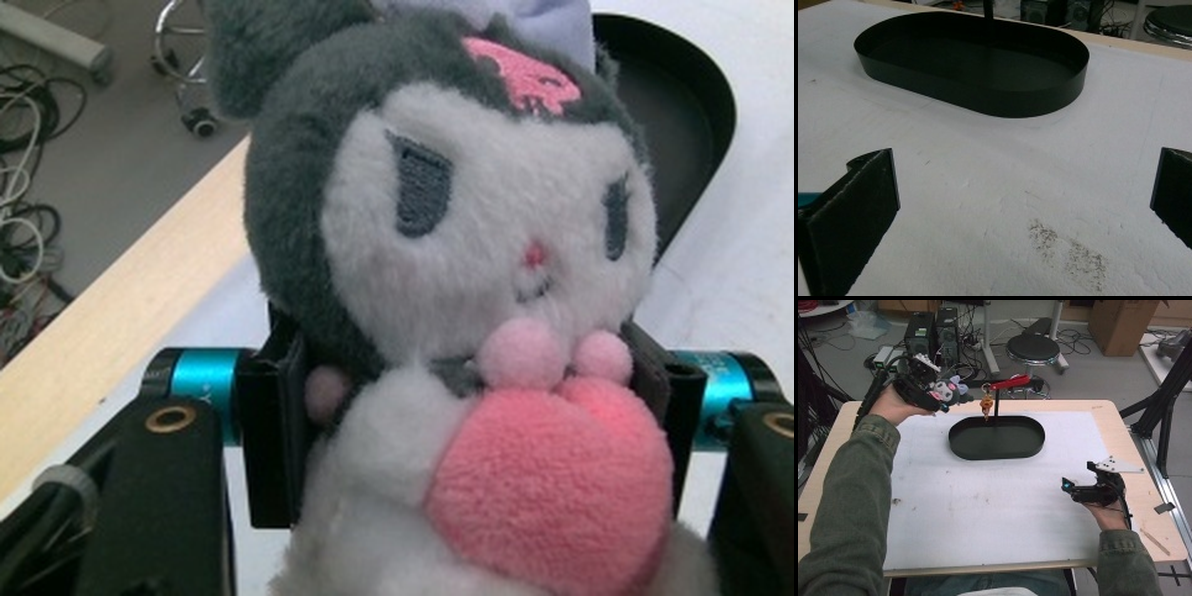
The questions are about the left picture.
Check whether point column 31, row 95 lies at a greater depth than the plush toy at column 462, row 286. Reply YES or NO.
YES
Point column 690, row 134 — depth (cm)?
34.8 cm.
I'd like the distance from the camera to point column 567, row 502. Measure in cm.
It's roughly 6.1 cm from the lens.
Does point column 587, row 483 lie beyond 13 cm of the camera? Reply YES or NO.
NO
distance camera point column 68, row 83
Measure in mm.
That's 1314 mm.
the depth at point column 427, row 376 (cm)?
It's about 7.3 cm away.
